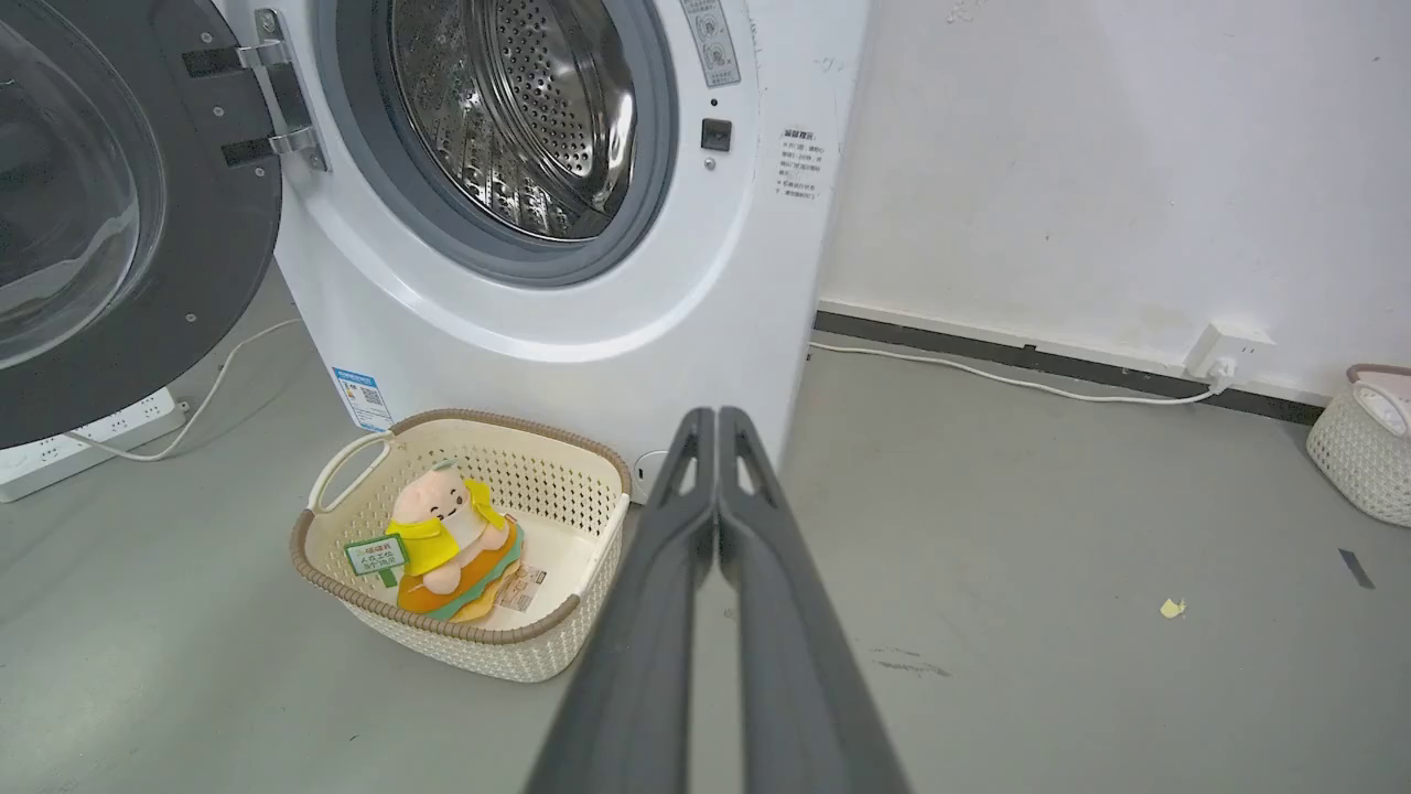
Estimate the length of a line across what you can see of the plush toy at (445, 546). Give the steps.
True size ≈ 13.6 cm
Opposite edges: (392, 511), (501, 582)
Apparent size = √((501 - 392)² + (582 - 511)²) = 130 px
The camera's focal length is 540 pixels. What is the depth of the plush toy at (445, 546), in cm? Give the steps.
Depth = focal length · true size / apparent size = 540 · 13.6 / 130 = 56.5 cm
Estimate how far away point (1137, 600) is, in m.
0.650
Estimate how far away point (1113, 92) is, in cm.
72.5
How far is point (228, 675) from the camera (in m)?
0.541
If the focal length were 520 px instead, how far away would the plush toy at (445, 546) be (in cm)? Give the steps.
Depth = focal length · true size / apparent size = 520 · 13.6 / 130 = 54.4 cm
